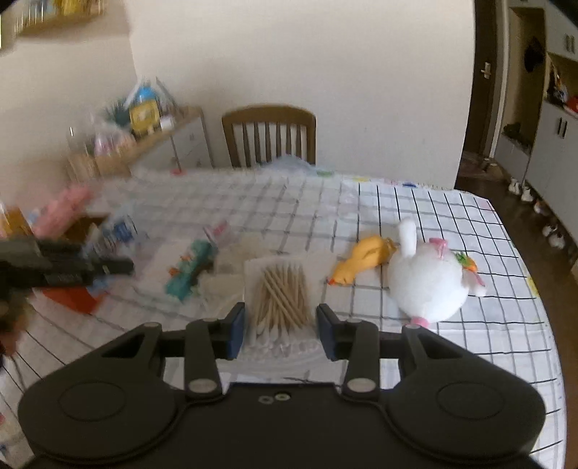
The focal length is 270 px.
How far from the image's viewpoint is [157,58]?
3.237 feet

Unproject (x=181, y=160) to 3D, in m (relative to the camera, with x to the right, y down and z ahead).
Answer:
(-0.440, -0.368, 1.056)

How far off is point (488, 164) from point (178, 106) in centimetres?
276.3

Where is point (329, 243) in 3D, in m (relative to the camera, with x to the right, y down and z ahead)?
(0.070, -0.004, 0.418)

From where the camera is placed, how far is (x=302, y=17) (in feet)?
2.667

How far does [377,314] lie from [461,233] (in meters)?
0.248

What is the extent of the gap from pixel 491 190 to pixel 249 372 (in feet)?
8.352

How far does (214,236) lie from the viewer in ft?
1.300

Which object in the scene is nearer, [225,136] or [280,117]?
[280,117]

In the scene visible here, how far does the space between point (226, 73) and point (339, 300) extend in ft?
3.801

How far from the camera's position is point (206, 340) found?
80 millimetres

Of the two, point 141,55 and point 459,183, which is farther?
point 459,183

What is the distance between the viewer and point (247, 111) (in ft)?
3.513

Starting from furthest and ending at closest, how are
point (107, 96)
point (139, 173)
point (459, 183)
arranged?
point (459, 183), point (107, 96), point (139, 173)

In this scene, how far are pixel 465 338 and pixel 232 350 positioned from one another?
1.009 ft

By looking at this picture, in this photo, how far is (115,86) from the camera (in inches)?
36.22

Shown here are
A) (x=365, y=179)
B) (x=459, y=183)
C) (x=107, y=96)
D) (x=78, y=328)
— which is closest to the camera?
(x=78, y=328)

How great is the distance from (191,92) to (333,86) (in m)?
0.681

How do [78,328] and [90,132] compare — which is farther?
[90,132]

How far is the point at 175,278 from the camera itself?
1.173 ft

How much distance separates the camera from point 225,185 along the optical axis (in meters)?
0.585

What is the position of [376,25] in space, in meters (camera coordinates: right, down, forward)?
(0.381, -0.907, 0.775)

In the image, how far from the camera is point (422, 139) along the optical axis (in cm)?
107.4
